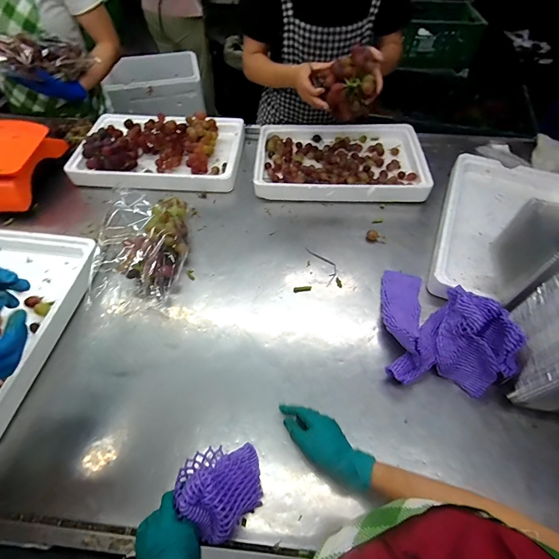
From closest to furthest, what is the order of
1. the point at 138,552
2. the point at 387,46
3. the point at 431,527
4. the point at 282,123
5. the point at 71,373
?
the point at 431,527 → the point at 138,552 → the point at 71,373 → the point at 387,46 → the point at 282,123

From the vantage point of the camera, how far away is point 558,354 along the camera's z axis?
1.459 feet

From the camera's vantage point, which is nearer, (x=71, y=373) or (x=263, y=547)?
(x=263, y=547)

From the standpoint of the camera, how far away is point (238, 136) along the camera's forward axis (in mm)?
1052

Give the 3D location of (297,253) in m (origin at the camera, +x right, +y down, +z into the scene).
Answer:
(0.044, -0.065, 0.806)

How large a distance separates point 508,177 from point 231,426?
1.017 m

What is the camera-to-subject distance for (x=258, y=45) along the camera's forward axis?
3.173 feet

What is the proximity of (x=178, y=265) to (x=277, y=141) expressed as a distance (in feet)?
1.909

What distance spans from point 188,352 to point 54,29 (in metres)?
1.218

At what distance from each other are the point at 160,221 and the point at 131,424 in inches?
16.98

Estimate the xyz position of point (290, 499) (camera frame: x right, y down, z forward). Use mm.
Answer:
(18, 345, 502)

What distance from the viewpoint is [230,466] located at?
1.608 feet

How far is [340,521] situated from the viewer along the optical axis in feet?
1.580

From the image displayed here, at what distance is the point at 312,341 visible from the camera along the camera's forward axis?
2.163 feet

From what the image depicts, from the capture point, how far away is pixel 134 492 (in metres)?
0.516

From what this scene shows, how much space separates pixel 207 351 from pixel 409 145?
35.51 inches

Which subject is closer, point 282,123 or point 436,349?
point 436,349

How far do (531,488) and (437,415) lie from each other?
0.164 m

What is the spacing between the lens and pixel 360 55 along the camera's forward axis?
0.724 meters

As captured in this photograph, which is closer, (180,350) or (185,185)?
(180,350)

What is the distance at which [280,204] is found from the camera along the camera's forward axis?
2.988 feet

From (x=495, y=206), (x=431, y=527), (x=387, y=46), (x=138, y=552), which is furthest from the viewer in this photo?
(x=387, y=46)

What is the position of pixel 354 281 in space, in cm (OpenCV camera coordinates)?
(17.2, 0.5, 73.7)
